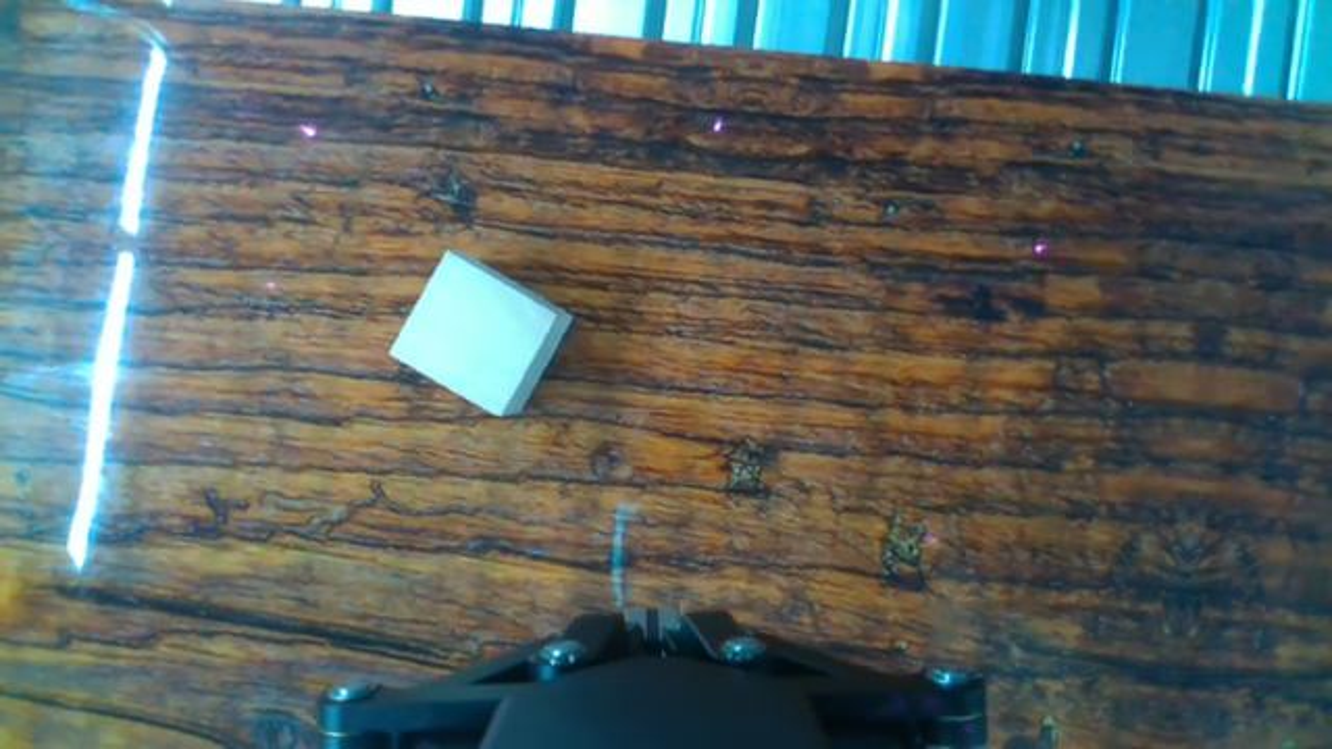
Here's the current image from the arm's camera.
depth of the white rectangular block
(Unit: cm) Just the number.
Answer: 37.0
